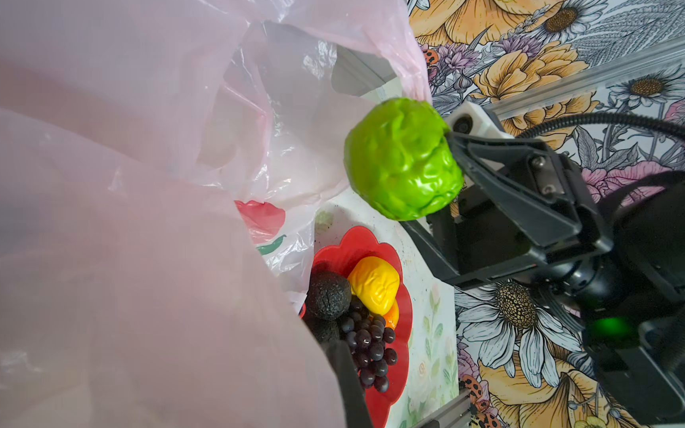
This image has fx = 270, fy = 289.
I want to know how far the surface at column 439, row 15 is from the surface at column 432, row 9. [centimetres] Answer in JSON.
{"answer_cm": 2.3}

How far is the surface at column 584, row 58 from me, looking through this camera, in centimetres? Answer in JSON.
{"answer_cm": 65.1}

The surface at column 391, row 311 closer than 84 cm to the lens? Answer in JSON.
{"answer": true}

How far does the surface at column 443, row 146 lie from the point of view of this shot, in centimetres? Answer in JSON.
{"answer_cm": 14.0}

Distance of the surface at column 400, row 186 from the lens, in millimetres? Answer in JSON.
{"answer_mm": 142}

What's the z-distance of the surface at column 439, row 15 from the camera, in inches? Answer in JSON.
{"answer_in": 21.9}

